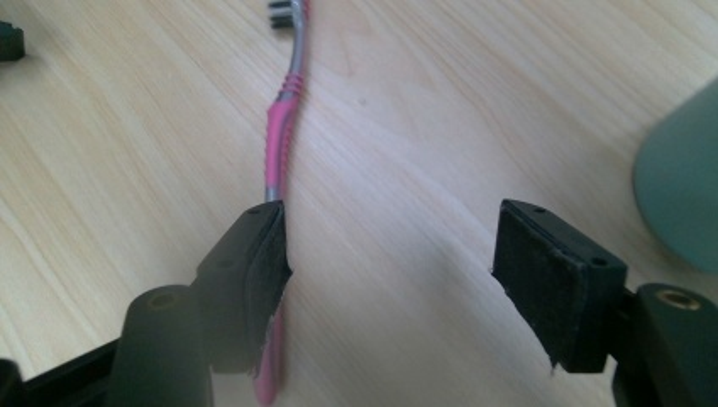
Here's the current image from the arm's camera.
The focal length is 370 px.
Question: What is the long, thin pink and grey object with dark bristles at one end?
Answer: a toothbrush

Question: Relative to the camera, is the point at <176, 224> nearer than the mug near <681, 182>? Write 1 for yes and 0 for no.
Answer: 0

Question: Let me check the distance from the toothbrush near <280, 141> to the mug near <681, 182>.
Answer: 14.6 cm

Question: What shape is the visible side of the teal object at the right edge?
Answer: Its visible side is rounded.

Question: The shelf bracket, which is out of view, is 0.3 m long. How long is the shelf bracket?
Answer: 0.3 m

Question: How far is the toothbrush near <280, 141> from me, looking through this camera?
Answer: 15.7 cm

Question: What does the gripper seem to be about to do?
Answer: pick up the toothbrush

